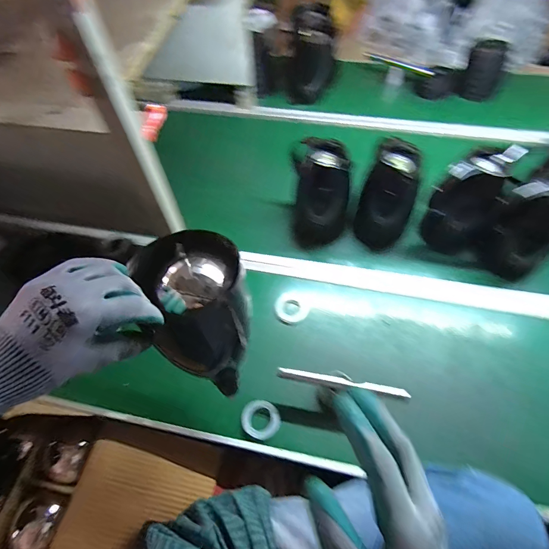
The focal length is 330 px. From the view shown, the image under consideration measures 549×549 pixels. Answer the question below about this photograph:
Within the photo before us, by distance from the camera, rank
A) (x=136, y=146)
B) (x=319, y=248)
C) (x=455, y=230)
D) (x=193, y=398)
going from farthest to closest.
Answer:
(x=319, y=248) → (x=455, y=230) → (x=193, y=398) → (x=136, y=146)

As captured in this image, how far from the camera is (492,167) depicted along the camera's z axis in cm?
65.6

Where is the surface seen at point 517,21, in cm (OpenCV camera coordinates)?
(104.7, -109.0, 144.1)

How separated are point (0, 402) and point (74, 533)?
42.5 centimetres

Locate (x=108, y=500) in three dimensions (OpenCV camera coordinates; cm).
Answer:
(-27.6, 37.5, 55.6)

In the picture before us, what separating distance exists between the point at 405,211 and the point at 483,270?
233mm

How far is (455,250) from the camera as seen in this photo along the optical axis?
2.447 ft

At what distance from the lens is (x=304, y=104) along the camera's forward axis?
107.7 cm

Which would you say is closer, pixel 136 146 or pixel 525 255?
pixel 136 146

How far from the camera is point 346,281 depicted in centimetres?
71.0

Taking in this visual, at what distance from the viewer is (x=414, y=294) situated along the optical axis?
2.237 feet

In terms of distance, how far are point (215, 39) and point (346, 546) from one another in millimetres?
1007

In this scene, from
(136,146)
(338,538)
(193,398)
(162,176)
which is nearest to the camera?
(338,538)

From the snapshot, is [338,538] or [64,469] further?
[64,469]

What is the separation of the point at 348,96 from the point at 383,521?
1139 millimetres

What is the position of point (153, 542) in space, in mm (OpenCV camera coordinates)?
(-150, 330, 413)

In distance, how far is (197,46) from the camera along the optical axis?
2.679ft

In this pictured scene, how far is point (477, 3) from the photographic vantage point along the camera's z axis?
1504mm

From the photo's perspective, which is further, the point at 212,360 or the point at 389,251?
the point at 389,251

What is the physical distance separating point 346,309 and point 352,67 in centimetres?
79.2

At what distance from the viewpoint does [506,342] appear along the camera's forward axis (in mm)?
610

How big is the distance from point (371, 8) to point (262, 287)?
180.0 centimetres

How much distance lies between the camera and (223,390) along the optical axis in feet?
1.49
